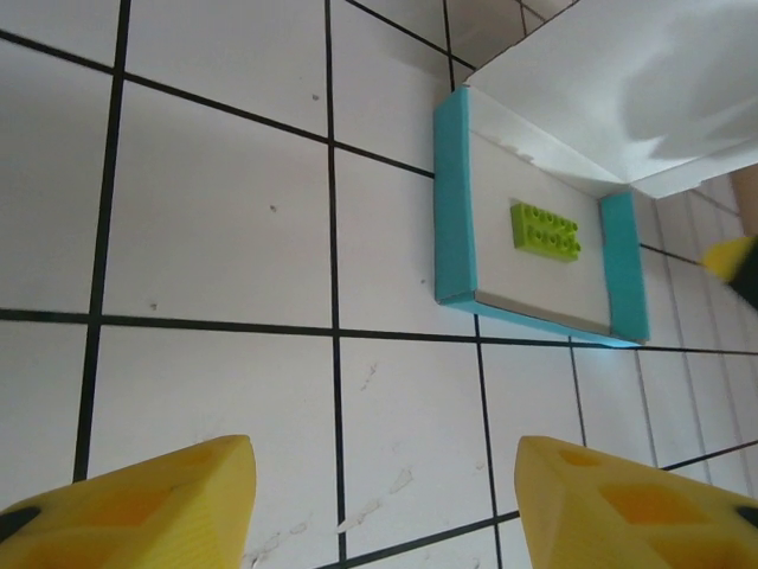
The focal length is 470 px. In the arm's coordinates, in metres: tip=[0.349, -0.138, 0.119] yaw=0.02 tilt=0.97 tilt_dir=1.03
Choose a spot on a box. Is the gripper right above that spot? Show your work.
Box: at (456, 213)
Where the gripper would land: (203, 448)
Offset right in the picture ≈ 0.122 m
Offset up in the picture ≈ 0.127 m
Picture right, in the arm's axes = (cos(yaw), sin(yaw)) = (cos(0.02), sin(0.02)) = (1.000, 0.020)
Picture up, in the arm's axes = (-sin(yaw), cos(yaw)) = (-0.020, 1.000)
Move = offset right · picture right + offset up · picture up = 0.122 · (1.000, 0.020) + 0.127 · (-0.020, 1.000) = (0.119, 0.129) m
Target = tip + move = (0.349, -0.138) + (0.119, 0.129) = (0.468, -0.009) m
Length of the move = √(0.119² + 0.129²) = 0.176 m
Lined up (within 0.02 m)? 0.176 ≥ 0.02, so no
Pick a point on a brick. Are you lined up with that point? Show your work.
Brick: at (545, 229)
Where the gripper would land: (203, 448)
Offset right in the picture ≈ 0.221 m
Offset up in the picture ≈ 0.147 m
Picture right, in the arm's axes = (cos(yaw), sin(yaw)) = (cos(0.02), sin(0.02)) = (1.000, 0.020)
Picture up, in the arm's axes = (-sin(yaw), cos(yaw)) = (-0.020, 1.000)
Move = offset right · picture right + offset up · picture up = 0.221 · (1.000, 0.020) + 0.147 · (-0.020, 1.000) = (0.218, 0.151) m
Target = tip + move = (0.349, -0.138) + (0.218, 0.151) = (0.567, 0.013) m
Length of the move = √(0.218² + 0.151²) = 0.265 m
Lined up (within 0.02 m)? 0.265 ≥ 0.02, so no
